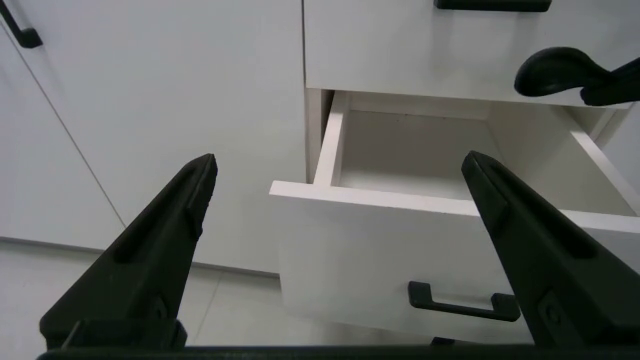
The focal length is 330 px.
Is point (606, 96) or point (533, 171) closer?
point (606, 96)

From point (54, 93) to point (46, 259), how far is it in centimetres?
56.8

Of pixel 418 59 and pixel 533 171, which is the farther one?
pixel 533 171

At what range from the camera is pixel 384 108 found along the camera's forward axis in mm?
677

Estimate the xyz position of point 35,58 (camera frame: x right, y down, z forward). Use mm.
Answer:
(-379, -171, 438)

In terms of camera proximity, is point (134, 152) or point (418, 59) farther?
point (134, 152)

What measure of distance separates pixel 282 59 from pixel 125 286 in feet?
1.19

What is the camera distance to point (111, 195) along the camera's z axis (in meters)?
0.60

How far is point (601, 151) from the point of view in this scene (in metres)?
0.42

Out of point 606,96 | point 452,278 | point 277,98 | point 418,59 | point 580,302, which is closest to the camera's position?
point 580,302

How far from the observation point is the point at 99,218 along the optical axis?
25.76 inches

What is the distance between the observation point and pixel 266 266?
66.7cm

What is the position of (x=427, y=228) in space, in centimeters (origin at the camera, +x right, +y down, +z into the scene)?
(9.3, 3.7, 27.8)

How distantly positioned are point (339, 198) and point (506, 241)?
0.17 metres

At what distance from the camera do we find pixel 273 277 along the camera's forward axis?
29.85 inches

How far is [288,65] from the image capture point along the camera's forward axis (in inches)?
15.47

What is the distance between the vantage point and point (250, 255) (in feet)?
2.15

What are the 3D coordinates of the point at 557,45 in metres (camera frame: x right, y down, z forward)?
(0.252, -0.148, 0.342)

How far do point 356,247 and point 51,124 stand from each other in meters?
0.52

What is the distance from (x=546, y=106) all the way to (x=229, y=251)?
594mm

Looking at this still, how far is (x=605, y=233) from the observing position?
0.845 feet

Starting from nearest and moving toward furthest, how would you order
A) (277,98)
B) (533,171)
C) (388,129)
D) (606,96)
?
(606,96) → (277,98) → (533,171) → (388,129)

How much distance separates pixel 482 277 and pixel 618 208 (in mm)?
168
